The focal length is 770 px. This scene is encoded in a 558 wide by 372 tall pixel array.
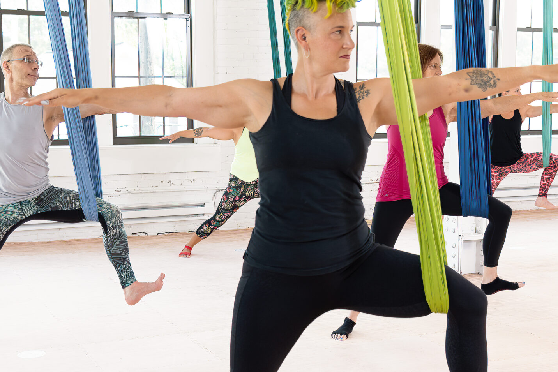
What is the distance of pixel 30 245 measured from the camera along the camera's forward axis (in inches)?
273

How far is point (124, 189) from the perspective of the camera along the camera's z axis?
739 cm

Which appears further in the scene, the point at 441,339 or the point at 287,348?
the point at 441,339

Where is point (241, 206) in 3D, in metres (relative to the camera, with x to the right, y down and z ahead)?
(-0.31, 0.17, 6.28)

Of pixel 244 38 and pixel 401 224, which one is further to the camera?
pixel 244 38

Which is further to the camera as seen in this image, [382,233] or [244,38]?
[244,38]

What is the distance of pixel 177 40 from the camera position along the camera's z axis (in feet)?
25.4

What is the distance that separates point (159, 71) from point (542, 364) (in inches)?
204

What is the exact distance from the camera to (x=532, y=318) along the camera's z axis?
4.42 metres

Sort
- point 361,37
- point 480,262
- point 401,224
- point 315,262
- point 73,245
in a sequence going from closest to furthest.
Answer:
point 315,262, point 401,224, point 480,262, point 73,245, point 361,37

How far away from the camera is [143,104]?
2079 millimetres

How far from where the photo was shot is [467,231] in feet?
18.7

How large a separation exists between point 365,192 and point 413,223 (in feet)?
2.07

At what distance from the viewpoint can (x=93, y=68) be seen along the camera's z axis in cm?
728

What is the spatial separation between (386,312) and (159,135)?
234 inches

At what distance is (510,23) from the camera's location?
9208mm

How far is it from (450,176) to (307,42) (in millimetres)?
7125

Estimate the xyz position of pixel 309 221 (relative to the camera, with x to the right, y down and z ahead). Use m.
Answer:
(0.08, 0.09, 1.98)

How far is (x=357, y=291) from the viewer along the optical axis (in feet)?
6.64

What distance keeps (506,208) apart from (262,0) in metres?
4.28

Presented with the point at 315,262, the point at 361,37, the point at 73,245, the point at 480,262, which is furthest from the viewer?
the point at 361,37

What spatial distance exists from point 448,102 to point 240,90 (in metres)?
0.60

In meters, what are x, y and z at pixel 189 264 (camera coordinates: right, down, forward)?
(-0.71, 0.62, 6.04)
